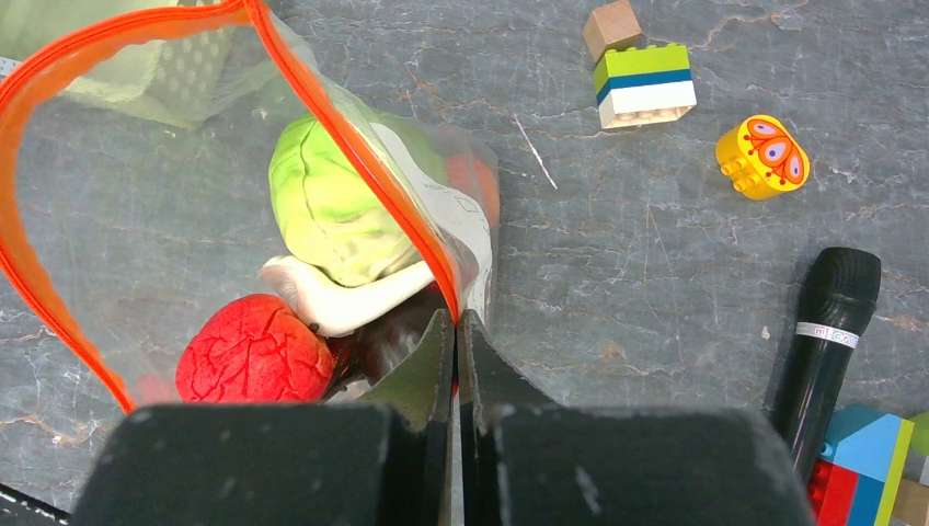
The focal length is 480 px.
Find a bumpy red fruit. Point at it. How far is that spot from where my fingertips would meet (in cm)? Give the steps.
Where the fingertips would meet: at (457, 318), depth ≈ 15.0 cm
Bumpy red fruit: at (252, 351), depth ≈ 20.3 cm
Forward = object depth - fingertip depth = 20.3 - 15.0 = 5.3 cm
Right of the fingertips ≈ -8.9 cm
Down from the fingertips ≈ 2.0 cm
Straight-line distance = √(forward² + right² + down²) = √(5.3² + (-8.9)² + 2.0²) = 10.5 cm
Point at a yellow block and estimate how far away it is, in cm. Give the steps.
Position in the image: (764, 156)
Opposite edges: (736, 127), (786, 191)
Span in the image = √((786 - 736)² + (191 - 127)²) = 81 px
Real span ≈ 6.0 cm
Depth = focal length × real span / span in the image = 480 × 6.0 / 81 = 35.6 cm
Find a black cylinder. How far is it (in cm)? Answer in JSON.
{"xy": [826, 329], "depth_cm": 33.7}
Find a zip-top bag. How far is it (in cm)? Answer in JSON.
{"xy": [132, 197], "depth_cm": 36.7}
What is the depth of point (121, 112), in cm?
37.2
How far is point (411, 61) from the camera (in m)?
0.384
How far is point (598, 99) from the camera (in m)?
0.381
